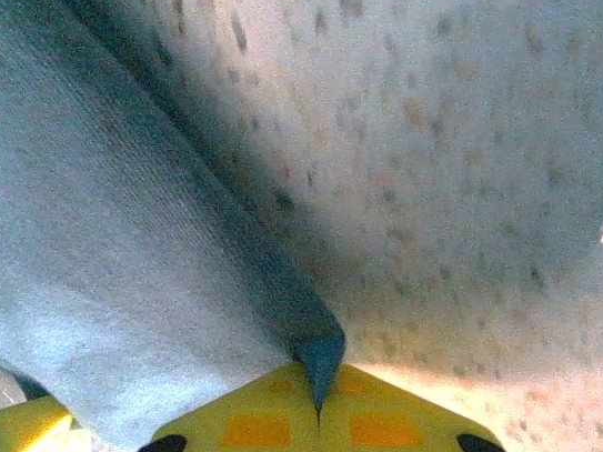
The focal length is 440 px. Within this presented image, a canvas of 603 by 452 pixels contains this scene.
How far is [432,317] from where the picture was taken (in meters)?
0.078

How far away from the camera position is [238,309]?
93mm

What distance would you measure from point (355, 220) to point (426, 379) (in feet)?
0.133

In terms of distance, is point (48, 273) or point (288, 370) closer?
point (288, 370)

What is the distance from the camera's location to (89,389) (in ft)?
0.551

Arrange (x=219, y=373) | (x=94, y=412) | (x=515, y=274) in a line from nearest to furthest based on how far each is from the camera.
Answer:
(x=515, y=274) < (x=219, y=373) < (x=94, y=412)

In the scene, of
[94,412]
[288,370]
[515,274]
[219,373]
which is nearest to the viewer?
[515,274]

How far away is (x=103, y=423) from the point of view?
188 millimetres

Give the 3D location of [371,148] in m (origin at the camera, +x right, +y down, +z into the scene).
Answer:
(0.010, -0.011, 0.063)

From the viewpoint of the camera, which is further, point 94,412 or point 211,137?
point 94,412

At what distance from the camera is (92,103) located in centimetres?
7.5

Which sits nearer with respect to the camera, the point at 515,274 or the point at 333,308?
the point at 515,274

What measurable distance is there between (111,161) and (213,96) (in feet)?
0.082

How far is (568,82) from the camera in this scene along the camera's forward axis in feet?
0.152

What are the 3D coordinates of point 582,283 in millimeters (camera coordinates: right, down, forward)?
(40, 8, 60)

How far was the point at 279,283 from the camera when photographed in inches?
3.37

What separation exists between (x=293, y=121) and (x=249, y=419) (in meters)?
0.047

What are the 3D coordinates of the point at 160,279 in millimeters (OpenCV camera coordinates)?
(-32, 12, 99)

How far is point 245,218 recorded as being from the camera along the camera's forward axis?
0.081 meters

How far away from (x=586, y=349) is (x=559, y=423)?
0.022 m

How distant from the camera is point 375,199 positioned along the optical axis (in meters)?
0.068

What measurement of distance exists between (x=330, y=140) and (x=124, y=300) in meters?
0.075

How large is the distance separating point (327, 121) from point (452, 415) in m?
0.049
